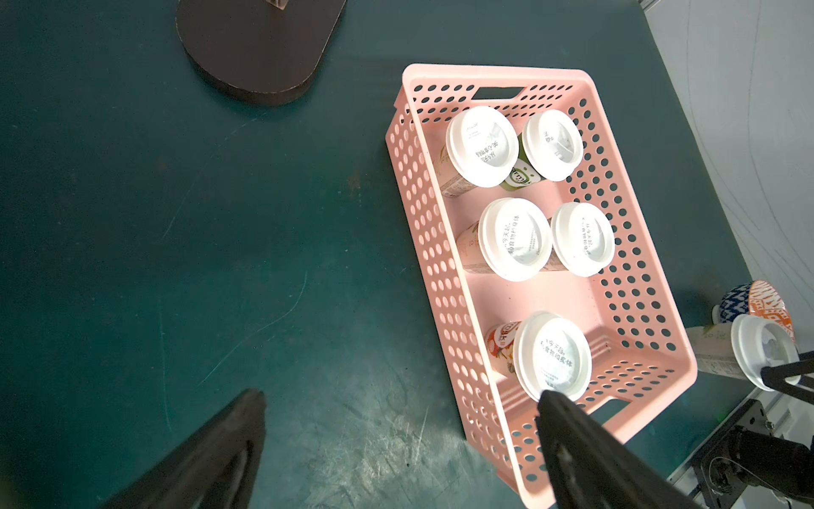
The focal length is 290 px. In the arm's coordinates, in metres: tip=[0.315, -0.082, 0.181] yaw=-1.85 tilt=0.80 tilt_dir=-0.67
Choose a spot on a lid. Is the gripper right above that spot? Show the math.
Lid: pixel (552, 140)
Spot straight below the gripper: (332, 356)
Offset right in the picture ≈ 0.202 m
Offset up in the picture ≈ 0.197 m
Picture right, in the arm's axes = (cos(yaw), sin(yaw)) = (cos(-1.85), sin(-1.85)) = (-0.276, -0.961)
Picture up, in the arm's axes = (-sin(yaw), cos(yaw)) = (0.961, -0.276)
Move = offset right × picture right + offset up × picture up = 0.202 × (-0.276, -0.961) + 0.197 × (0.961, -0.276) = (0.134, -0.248) m
Goal = tip + move = (0.315, -0.082) + (0.134, -0.248) = (0.449, -0.330) m
Length of the move = √(0.134² + (-0.248)²) = 0.282 m
Lined up (within 0.02 m)? 0.282 ≥ 0.02, so no
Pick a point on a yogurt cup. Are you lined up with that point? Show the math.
Yogurt cup: pixel (504, 244)
Spot straight below the gripper: (332, 356)
Offset right in the picture ≈ 0.143 m
Offset up in the picture ≈ 0.092 m
Picture right, in the arm's axes = (cos(yaw), sin(yaw)) = (cos(-1.85), sin(-1.85)) = (-0.276, -0.961)
Picture up, in the arm's axes = (-sin(yaw), cos(yaw)) = (0.961, -0.276)
Move = offset right × picture right + offset up × picture up = 0.143 × (-0.276, -0.961) + 0.092 × (0.961, -0.276) = (0.049, -0.163) m
Goal = tip + move = (0.315, -0.082) + (0.049, -0.163) = (0.364, -0.245) m
Length of the move = √(0.049² + (-0.163)²) = 0.170 m
Lined up (within 0.02 m)? 0.170 ≥ 0.02, so no
